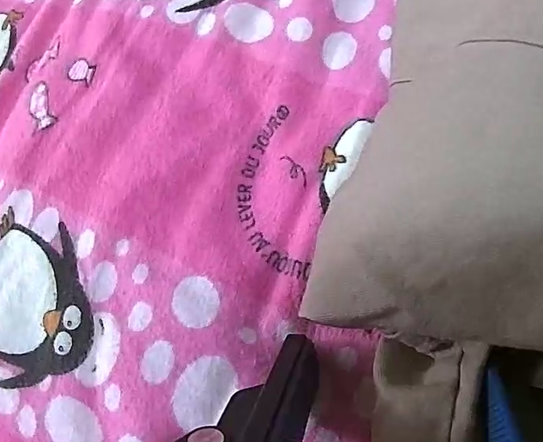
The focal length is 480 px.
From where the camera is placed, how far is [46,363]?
0.409 feet

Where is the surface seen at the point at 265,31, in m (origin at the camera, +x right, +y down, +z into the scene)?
(-0.004, -0.063, 0.155)

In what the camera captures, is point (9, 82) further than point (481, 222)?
Yes

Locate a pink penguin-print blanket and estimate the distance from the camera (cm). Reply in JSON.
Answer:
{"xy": [82, 130], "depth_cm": 15.2}

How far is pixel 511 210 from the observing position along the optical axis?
0.08 meters

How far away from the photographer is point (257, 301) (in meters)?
0.13

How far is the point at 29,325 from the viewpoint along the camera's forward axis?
129 mm

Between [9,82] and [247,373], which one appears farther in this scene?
[9,82]

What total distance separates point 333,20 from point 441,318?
10.7cm

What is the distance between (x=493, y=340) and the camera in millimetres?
92

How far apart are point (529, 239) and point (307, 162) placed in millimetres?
71

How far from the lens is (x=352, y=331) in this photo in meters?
0.12

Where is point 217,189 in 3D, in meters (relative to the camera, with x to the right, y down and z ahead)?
(-0.016, -0.009, 0.139)

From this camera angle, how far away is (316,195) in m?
0.14

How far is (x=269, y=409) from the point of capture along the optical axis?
90 millimetres

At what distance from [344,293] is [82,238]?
0.08 m

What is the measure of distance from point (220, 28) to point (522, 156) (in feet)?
0.37

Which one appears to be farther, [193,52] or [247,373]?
[193,52]
